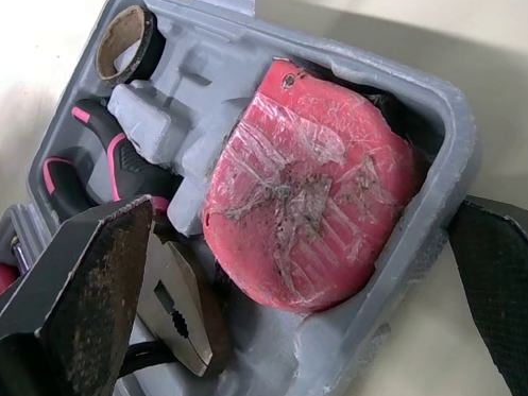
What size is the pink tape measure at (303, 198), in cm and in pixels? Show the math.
Physical size ≈ 5.6 cm
Edges: (251, 296), (360, 95)
Size in the image = √((360 − 251)² + (296 − 95)²) = 229 px
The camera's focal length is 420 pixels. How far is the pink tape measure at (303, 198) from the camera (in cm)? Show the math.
Distance = focal length × physical size / size in the image = 420 × 5.6 / 229 = 10.3 cm
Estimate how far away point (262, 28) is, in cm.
12.4
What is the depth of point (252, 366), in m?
0.11
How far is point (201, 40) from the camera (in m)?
0.16
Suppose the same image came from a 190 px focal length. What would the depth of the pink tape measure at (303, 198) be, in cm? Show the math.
Distance = focal length × physical size / size in the image = 190 × 5.6 / 229 = 4.6 cm
